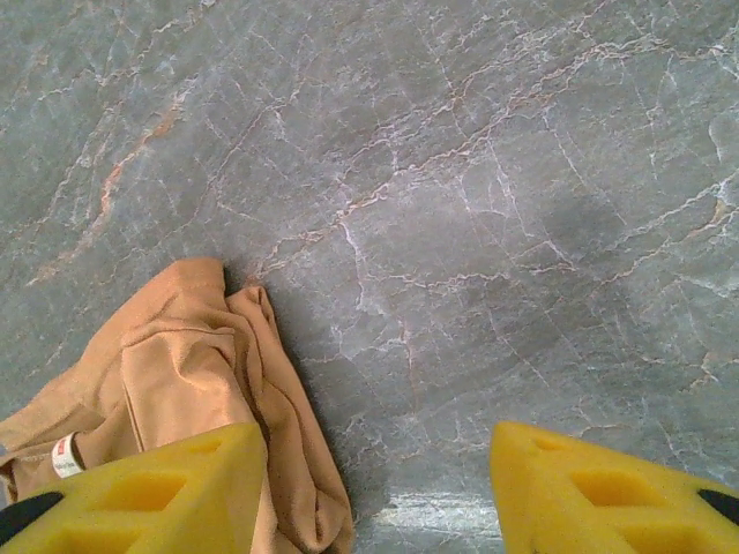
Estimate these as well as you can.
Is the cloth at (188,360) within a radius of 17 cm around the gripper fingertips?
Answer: yep
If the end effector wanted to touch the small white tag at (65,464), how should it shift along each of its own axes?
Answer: 16.4 cm left; 12.2 cm down; 10.0 cm forward
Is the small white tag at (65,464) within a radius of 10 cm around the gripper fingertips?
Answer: nope
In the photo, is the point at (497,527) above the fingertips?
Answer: nope
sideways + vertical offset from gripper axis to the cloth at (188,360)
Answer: 7.6 cm left; 3.9 cm down
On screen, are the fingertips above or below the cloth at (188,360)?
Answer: below
